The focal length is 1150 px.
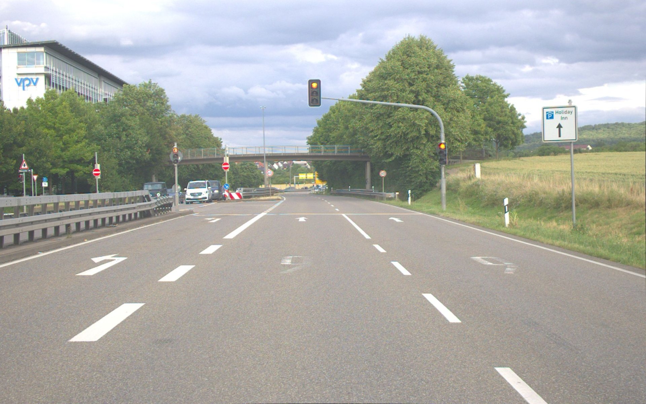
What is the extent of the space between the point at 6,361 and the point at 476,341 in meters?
4.23

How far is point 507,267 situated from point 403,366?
10621 millimetres

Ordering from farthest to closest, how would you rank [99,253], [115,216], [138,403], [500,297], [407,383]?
1. [115,216]
2. [99,253]
3. [500,297]
4. [407,383]
5. [138,403]

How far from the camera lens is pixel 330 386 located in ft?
27.6

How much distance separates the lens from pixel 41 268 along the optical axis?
63.8 feet

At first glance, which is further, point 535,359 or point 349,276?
point 349,276

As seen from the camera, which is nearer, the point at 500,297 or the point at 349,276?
the point at 500,297

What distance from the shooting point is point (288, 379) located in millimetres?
8715

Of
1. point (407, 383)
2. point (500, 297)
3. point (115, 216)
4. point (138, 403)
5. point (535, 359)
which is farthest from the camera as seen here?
point (115, 216)

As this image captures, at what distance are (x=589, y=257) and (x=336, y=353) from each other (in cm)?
1325

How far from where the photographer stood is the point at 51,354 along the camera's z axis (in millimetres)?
9907

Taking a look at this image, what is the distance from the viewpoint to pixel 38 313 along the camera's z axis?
42.6ft

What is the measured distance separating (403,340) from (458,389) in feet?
8.10

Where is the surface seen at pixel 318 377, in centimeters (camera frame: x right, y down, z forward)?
(-2, 136, 880)

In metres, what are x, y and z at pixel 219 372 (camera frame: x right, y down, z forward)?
(-0.79, 1.35, 8.99)

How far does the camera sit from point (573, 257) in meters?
22.5

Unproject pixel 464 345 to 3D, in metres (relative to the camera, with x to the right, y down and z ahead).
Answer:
(1.31, 1.33, 10.50)

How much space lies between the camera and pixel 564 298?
1468 cm

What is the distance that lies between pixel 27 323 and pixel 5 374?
3.33 metres

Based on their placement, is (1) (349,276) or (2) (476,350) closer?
(2) (476,350)

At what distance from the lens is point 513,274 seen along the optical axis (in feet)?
59.8

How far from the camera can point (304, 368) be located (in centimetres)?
931

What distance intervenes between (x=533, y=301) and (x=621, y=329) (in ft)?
8.88
